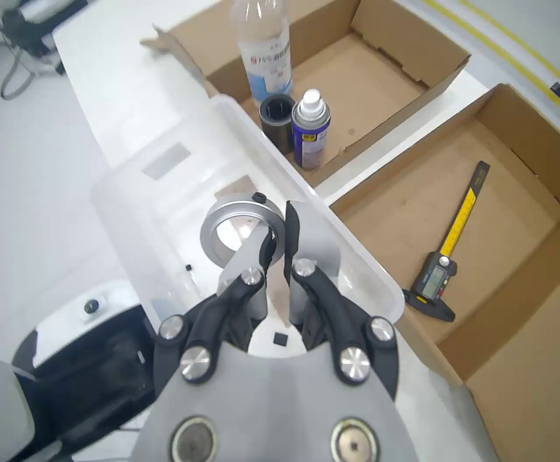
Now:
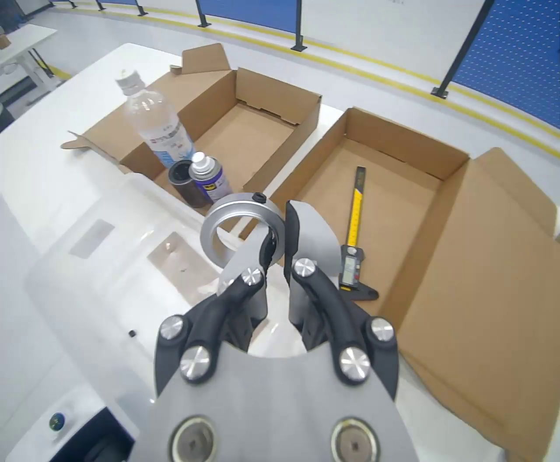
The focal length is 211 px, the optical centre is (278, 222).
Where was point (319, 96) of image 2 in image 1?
[467, 55]
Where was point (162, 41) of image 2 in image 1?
out of view
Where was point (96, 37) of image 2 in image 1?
out of view
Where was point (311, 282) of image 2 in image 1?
on the gripper
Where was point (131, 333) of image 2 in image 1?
[187, 267]
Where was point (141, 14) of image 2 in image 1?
out of view
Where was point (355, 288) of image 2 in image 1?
[434, 303]
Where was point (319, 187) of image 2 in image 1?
[425, 172]
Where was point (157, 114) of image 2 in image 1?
[268, 24]
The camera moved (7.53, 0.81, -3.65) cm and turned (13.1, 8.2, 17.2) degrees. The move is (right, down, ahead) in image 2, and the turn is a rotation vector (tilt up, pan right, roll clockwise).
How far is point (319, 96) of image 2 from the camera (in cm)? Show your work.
Same point in image 1: (467, 55)
Lens distortion: too large to triangulate
Depth ≈ 37.8 cm
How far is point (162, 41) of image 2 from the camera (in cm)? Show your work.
Same point in image 1: out of view, so can't triangulate
Depth ≈ 254.3 cm
